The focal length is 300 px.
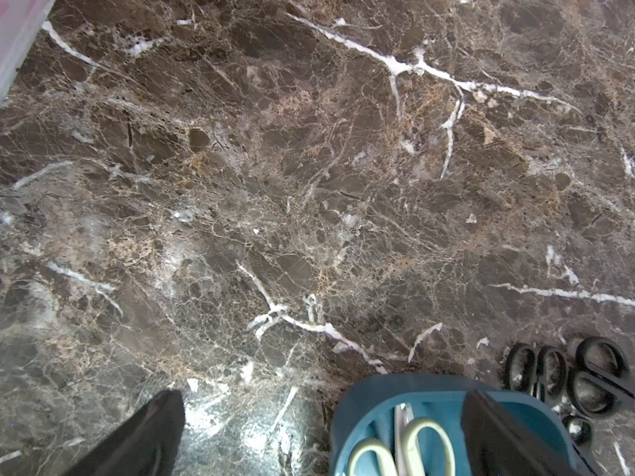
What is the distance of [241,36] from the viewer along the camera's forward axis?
24.3cm

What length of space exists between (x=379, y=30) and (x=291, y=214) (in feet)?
0.561

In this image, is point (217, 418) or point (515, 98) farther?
point (515, 98)

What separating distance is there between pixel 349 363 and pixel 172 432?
17.1 cm

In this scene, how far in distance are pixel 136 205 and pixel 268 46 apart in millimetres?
158

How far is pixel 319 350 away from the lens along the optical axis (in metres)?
0.238

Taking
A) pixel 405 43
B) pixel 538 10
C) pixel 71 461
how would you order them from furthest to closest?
pixel 538 10 > pixel 405 43 > pixel 71 461

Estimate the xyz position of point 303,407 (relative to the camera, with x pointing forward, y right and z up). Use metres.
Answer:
(0.233, -0.011, -0.124)

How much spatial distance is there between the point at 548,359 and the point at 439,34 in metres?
0.294

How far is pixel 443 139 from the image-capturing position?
0.264 metres

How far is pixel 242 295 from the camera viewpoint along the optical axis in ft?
0.760

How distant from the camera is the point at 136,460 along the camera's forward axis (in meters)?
0.073

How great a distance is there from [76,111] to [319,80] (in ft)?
0.604

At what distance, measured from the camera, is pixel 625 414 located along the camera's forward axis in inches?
10.90

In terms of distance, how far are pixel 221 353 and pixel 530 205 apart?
0.295 metres

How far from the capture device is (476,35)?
0.901 feet

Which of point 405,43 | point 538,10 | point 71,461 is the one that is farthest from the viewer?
point 538,10

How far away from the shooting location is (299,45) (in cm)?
24.9

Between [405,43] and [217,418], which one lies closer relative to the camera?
[217,418]

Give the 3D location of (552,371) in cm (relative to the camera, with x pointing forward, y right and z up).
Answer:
(26.8, 21.4, -11.4)

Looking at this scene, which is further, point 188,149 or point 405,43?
point 405,43

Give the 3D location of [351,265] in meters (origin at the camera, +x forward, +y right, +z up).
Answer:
(0.245, 0.028, -0.022)

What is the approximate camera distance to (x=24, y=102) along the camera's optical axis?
0.714 feet
